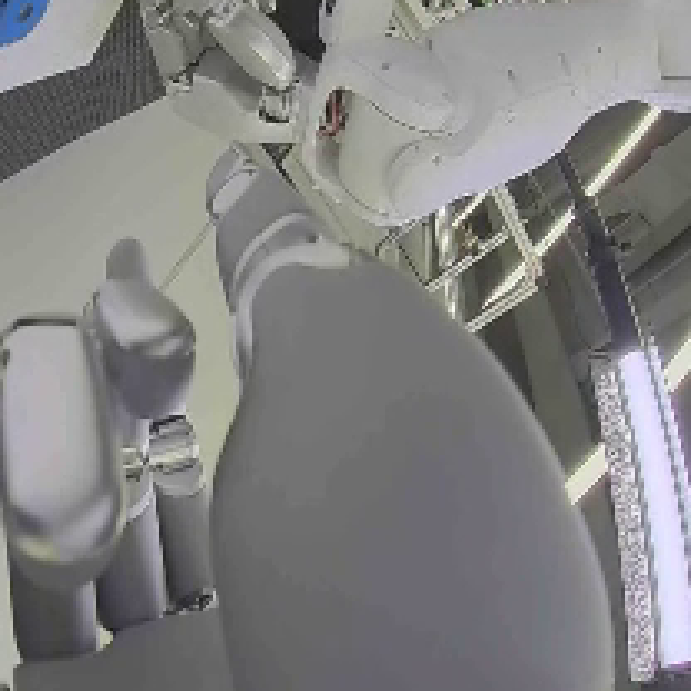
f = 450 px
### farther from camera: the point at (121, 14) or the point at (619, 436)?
point at (619, 436)

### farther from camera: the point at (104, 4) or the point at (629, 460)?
point at (629, 460)

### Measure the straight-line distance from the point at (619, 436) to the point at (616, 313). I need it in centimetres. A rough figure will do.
15

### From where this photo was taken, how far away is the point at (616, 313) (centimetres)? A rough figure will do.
62

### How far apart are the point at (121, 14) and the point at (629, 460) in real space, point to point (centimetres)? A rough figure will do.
71

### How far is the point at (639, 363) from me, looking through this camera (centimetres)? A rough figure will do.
57

